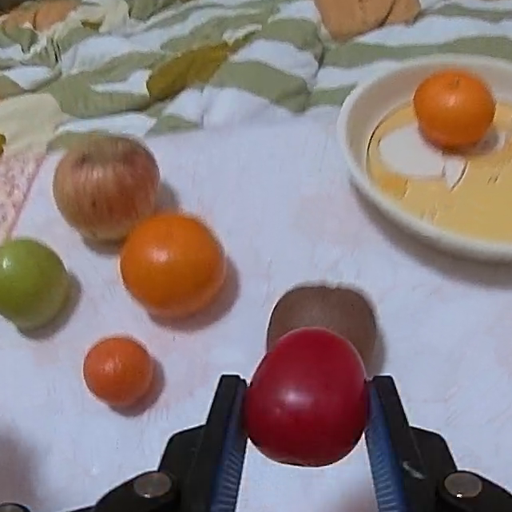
If the two were slid sideways, each keeping its distance from the camera, until they overlapped in the picture, which of the red cherry tomato at 307,393 or the kiwi would be partly hidden?

the kiwi

Suppose one were moved onto the camera's line of sight to the other, both keeping their distances. Which of the kiwi or the red cherry tomato at 307,393 would do the blocking?

the red cherry tomato

